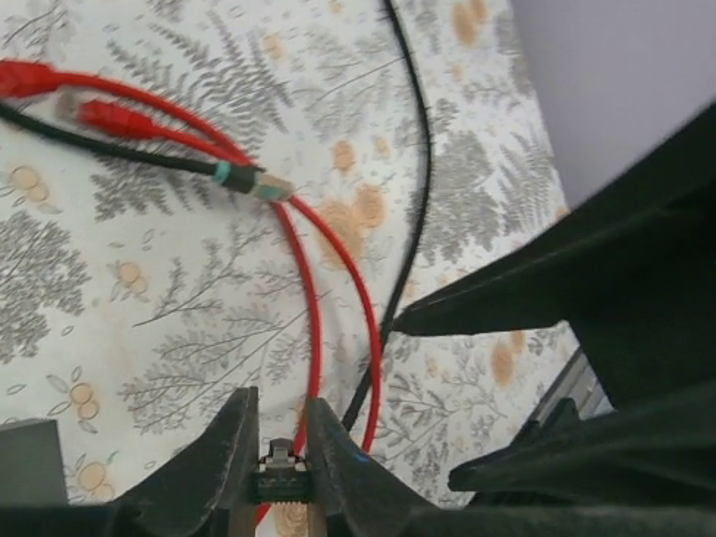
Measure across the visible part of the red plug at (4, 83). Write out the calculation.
True size: about 1.5 cm
Endpoints: (3, 60), (6, 97)
Size in pixels = sqrt((6 - 3)^2 + (97 - 60)^2) = 37 px
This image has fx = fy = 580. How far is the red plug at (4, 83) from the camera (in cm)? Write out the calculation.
Distance from the camera = focal length * true size / size in pixels = 580 * 1.5 / 37 = 23.5 cm
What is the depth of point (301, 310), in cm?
34.7
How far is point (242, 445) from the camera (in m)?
0.105
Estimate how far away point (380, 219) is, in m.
0.407
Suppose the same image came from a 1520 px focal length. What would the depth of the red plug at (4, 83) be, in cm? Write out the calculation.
Distance from the camera = focal length * true size / size in pixels = 1520 * 1.5 / 37 = 61.6 cm
